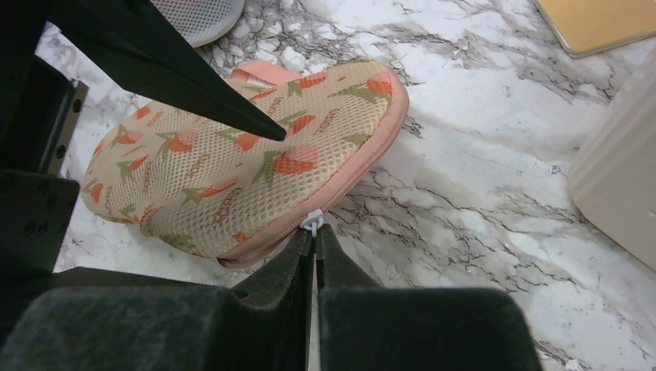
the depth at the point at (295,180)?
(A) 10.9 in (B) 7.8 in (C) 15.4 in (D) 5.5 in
D
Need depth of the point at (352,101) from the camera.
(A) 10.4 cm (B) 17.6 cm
B
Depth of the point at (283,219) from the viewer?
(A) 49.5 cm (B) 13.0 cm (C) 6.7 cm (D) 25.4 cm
B
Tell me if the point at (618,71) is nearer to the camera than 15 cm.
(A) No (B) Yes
A
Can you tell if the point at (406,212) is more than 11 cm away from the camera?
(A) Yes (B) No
A
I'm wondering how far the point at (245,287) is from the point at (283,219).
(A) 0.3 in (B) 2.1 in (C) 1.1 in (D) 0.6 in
B
